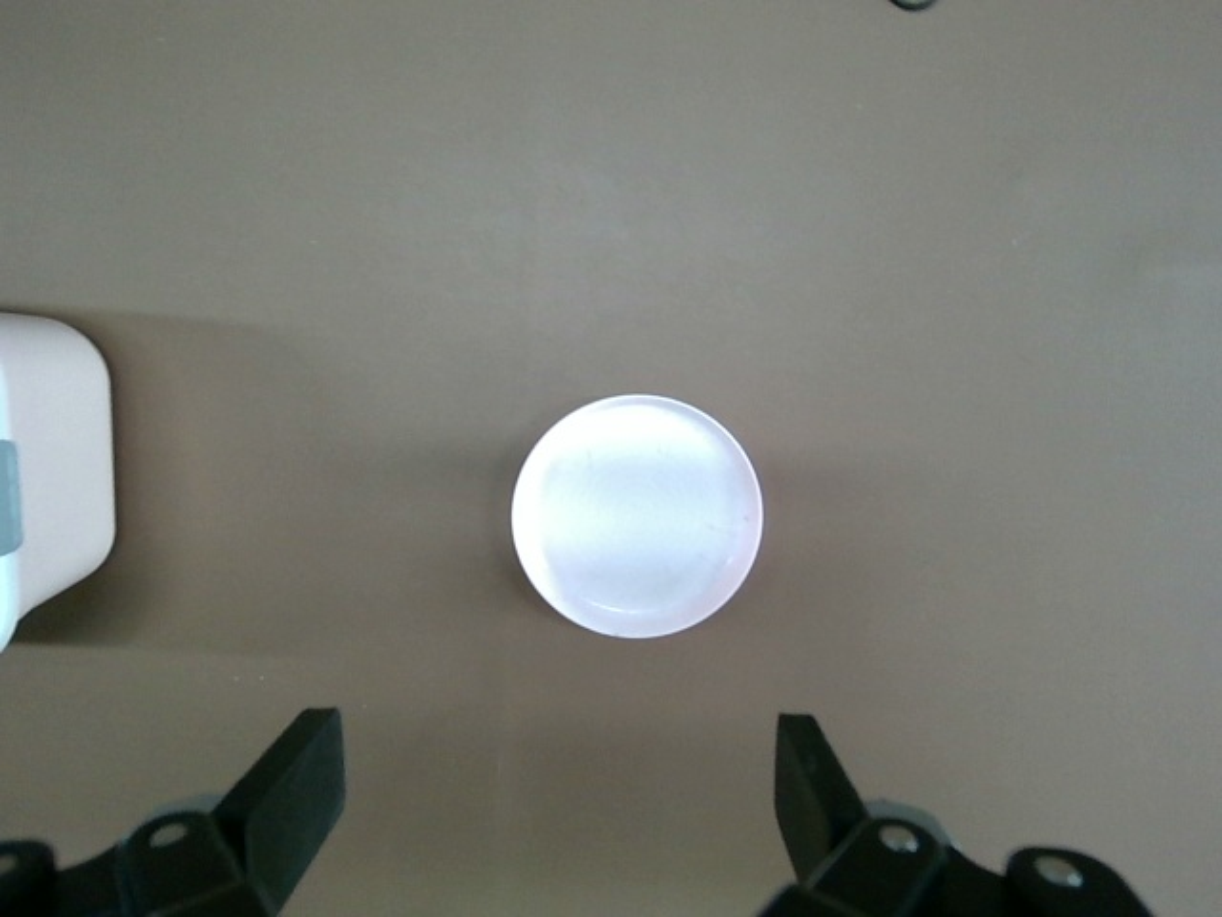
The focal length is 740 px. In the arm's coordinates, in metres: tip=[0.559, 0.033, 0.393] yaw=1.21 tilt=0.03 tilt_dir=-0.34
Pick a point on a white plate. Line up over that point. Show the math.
White plate: at (636, 514)
Spot straight below the gripper: (595, 467)
Gap right in the image ≈ 0.031 m
Gap up in the image ≈ -0.036 m
Image right, in the arm's axes = (cos(yaw), sin(yaw)) = (cos(1.21), sin(1.21)) = (0.353, 0.936)
Image up, in the arm's axes = (-sin(yaw), cos(yaw)) = (-0.936, 0.353)
Move = gap right × image right + gap up × image up = 0.031 × (0.353, 0.936) + (-0.036) × (-0.936, 0.353) = (0.045, 0.016) m
Goal = tip + move = (0.559, 0.033) + (0.045, 0.016) = (0.604, 0.049) m
Length of the move = √(0.045² + 0.016²) = 0.048 m
Already lined up (within 0.02 m)? 0.048 ≥ 0.02, so no
